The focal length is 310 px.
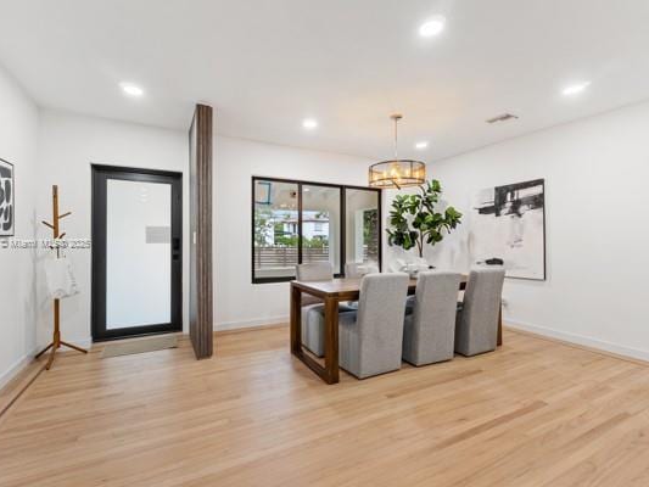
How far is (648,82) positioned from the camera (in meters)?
2.91

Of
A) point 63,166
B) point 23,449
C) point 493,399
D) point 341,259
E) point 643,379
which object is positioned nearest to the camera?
point 23,449

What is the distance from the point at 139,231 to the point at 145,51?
86.9 inches

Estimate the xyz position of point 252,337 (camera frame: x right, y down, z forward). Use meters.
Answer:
(-0.92, 1.20, 3.89)

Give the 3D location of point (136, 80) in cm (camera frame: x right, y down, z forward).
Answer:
(-171, -148, 274)

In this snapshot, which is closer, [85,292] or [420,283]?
[420,283]

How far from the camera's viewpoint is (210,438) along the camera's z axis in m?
1.85

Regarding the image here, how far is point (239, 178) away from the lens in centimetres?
434

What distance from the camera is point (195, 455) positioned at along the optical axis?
1703 mm

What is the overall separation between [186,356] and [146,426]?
51.0 inches

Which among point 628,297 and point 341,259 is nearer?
point 628,297

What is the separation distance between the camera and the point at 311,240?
16.5 ft

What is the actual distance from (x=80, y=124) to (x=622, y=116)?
5.99 m

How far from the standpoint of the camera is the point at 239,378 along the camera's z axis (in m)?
2.70

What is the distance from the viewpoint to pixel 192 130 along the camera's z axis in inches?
139

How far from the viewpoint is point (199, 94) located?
3.01m

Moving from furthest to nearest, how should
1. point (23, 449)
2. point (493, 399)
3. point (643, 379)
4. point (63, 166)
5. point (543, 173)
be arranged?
point (543, 173)
point (63, 166)
point (643, 379)
point (493, 399)
point (23, 449)

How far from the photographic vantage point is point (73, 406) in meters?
2.19

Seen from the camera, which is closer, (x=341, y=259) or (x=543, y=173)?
(x=543, y=173)

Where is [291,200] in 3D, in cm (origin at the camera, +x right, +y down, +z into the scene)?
(-53, -68, 483)

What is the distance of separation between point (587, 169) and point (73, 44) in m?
5.16

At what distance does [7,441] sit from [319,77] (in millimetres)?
3387

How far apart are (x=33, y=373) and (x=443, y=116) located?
4.93 meters
